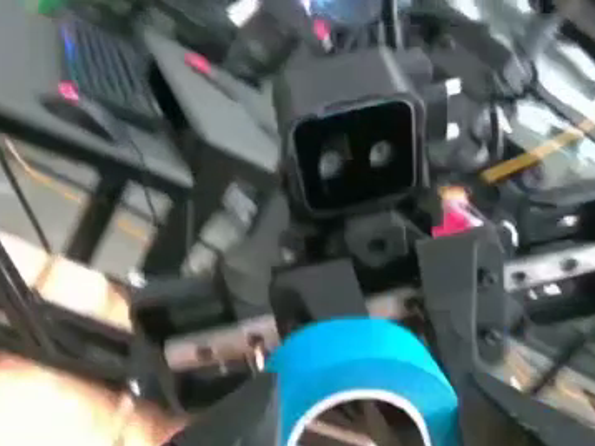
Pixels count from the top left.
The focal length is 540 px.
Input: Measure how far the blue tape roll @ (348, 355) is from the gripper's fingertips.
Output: 16 millimetres
